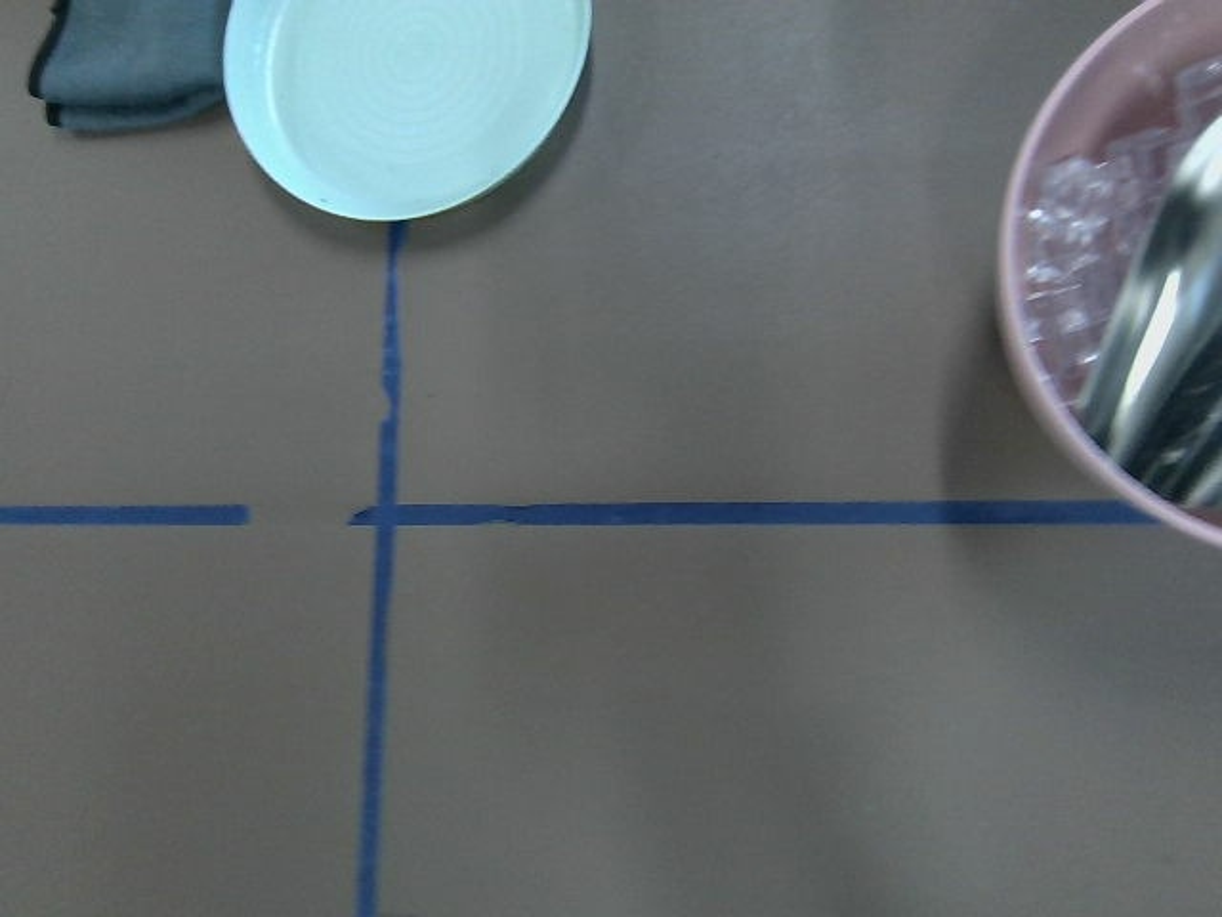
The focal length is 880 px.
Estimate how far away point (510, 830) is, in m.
0.400
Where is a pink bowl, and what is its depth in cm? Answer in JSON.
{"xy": [1114, 94], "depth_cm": 32.7}
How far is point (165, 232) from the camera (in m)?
0.458
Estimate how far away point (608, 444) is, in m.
0.408
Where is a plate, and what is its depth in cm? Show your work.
Pixel: (384, 109)
Opposite edges: (231, 109), (564, 109)
Apparent size = 564 - 231 = 333 px
Actual size ≈ 17.0 cm
Depth = focal length · actual size / apparent size = 880 · 17.0 / 333 = 44.9 cm
